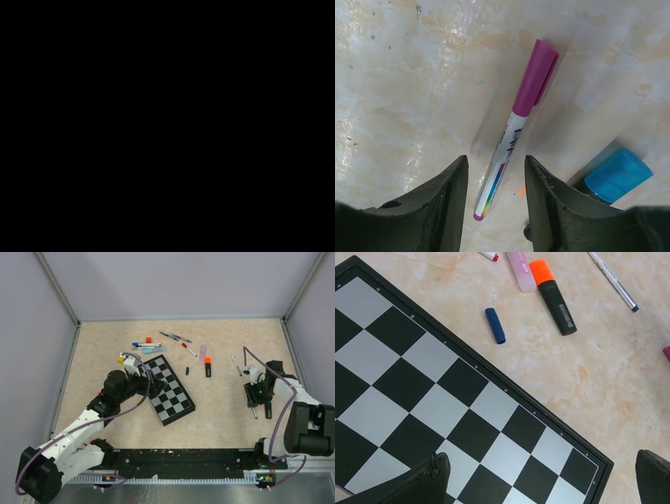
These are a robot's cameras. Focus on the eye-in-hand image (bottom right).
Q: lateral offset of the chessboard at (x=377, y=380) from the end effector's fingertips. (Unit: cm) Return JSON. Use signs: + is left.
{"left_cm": 13.4}
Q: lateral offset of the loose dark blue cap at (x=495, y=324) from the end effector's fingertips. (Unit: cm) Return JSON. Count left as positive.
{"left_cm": 5.6}
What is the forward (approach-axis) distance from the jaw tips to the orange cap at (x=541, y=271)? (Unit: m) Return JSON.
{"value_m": 0.330}
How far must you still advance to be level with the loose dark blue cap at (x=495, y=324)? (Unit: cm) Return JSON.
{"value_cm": 22.9}
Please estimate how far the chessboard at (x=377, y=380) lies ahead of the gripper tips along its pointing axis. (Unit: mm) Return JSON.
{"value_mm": 102}
